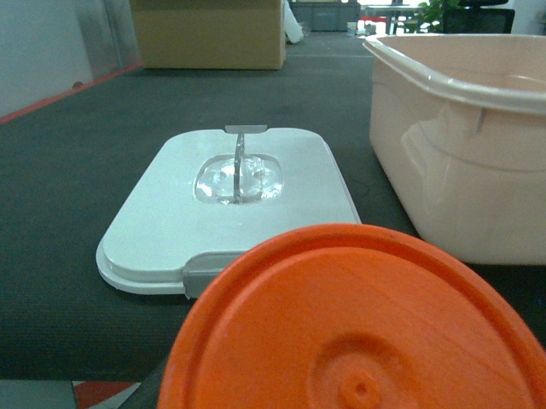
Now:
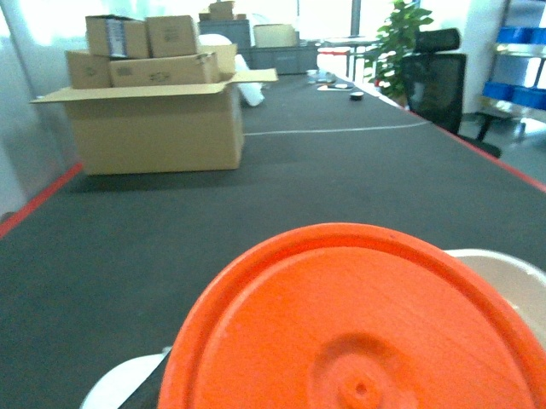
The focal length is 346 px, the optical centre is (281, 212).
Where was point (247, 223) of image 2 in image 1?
[289, 93]
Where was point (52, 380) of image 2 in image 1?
[132, 144]
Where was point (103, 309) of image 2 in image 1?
[168, 121]
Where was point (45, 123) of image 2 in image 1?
[110, 20]
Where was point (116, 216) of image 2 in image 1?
[172, 86]
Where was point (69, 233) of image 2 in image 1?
[132, 92]
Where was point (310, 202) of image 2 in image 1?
[346, 86]
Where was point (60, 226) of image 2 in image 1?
[124, 89]
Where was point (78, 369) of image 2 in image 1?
[151, 141]
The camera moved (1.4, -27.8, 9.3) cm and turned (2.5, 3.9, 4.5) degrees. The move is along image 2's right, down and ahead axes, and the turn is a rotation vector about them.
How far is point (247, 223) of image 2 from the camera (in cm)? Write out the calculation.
Match in image 1: (289, 93)
Lens distortion: small
Corrected for the turn = (289, 93) rotated by (-2.5, -3.9, -4.5) degrees = (257, 110)
Shift in y = 110 - 223 = -113 px
Pixels from centre = 110 - 212 = -102 px
Depth = (focal length * move down - pixels from centre * move ahead) / shift = (346 * (-27.8) - (-102) * 9.3) / (-113) = (-9618.8 - (-948.6)) / (-113) = -8670.2 / (-113) = 76.7 cm
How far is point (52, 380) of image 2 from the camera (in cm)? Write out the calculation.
Match in image 1: (132, 144)
Lens distortion: small
Corrected for the turn = (132, 144) rotated by (-2.5, -3.9, -4.5) degrees = (100, 171)
Shift in y = 171 - 380 = -209 px
Pixels from centre = 171 - 212 = -41 px
Depth = (focal length * move down - pixels from centre * move ahead) / shift = (346 * (-27.8) - (-41) * 9.3) / (-209) = (-9618.8 - (-381.3)) / (-209) = -9237.5 / (-209) = 44.2 cm
